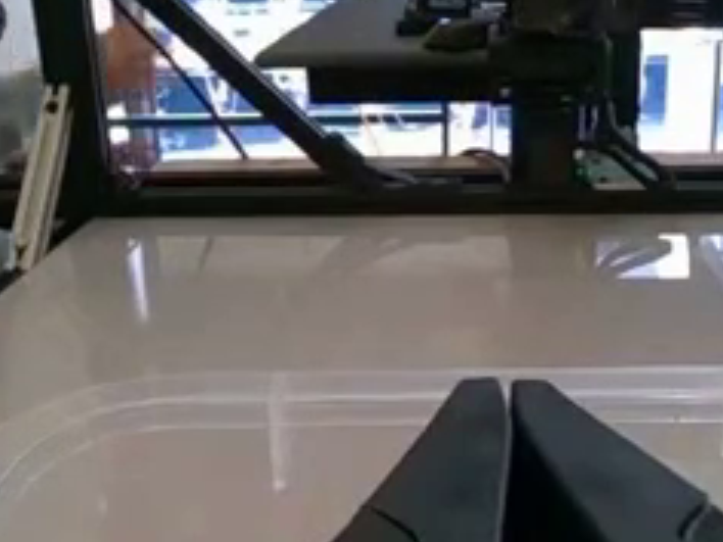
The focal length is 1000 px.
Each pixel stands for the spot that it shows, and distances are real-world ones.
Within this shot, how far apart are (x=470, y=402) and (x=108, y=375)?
46.3cm

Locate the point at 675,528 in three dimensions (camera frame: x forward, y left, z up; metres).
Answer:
(0.070, -0.022, -0.018)

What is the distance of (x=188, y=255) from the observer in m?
0.71

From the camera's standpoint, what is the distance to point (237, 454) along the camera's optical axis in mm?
454

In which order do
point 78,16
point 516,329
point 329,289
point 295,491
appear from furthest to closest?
point 78,16
point 329,289
point 516,329
point 295,491

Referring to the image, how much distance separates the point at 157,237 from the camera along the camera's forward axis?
0.75 metres

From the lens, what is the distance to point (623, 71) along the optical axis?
77.1 cm

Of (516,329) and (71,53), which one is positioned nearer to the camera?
(516,329)

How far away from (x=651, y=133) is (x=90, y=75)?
499 millimetres

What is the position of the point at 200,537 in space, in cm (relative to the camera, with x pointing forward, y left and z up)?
(39.6, 6.3, -10.4)

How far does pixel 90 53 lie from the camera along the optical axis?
29.69 inches

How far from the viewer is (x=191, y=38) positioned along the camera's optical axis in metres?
0.74

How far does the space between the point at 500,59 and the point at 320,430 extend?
34.8cm

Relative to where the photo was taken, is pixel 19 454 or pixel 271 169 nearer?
pixel 19 454

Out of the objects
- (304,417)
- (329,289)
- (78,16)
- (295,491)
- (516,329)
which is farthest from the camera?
(78,16)

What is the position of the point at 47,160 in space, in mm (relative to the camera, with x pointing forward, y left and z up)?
(740, 229, 81)

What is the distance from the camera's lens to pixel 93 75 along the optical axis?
0.76 meters

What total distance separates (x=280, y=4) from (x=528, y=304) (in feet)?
9.94

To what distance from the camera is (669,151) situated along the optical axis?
0.83m

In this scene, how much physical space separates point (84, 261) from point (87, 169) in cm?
10.8

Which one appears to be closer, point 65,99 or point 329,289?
point 329,289

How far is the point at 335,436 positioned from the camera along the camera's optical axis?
46.3 cm

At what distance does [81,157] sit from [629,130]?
43.1cm
